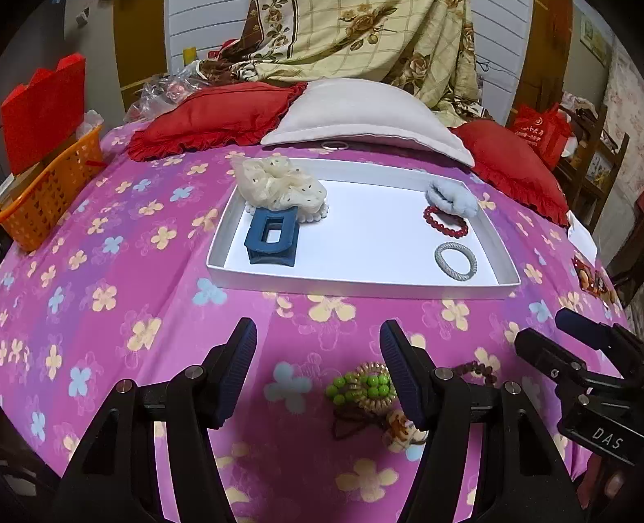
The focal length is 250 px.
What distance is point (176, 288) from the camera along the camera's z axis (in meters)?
0.221

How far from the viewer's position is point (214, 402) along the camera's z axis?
65mm

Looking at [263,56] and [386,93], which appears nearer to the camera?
[386,93]

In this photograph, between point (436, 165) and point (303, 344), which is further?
point (436, 165)

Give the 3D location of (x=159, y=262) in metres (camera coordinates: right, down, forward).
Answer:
(-0.184, 0.001, 0.244)

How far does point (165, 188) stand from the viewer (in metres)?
0.338

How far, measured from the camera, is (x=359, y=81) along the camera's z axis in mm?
466

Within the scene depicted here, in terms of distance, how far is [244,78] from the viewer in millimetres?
672

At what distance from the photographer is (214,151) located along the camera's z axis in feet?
1.386

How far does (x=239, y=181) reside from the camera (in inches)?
9.96

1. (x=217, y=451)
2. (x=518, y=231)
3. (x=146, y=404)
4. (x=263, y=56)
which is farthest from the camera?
(x=263, y=56)

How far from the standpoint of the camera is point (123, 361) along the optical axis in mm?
165

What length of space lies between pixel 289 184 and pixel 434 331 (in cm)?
21.8

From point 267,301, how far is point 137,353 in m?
0.138

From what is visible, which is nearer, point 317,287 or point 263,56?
point 317,287

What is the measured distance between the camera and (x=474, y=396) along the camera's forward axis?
0.213 feet

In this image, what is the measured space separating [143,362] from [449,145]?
1.909 ft

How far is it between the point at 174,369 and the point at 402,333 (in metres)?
0.184

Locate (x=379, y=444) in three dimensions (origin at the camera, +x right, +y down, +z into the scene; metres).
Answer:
(0.045, 0.138, 0.150)

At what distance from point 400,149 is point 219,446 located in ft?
1.843

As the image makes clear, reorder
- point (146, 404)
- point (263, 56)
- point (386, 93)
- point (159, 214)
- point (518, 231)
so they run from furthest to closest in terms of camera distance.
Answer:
point (263, 56) > point (386, 93) > point (518, 231) > point (159, 214) > point (146, 404)

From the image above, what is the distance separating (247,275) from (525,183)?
586 millimetres

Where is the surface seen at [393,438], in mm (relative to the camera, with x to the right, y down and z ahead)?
(54, 132, 148)
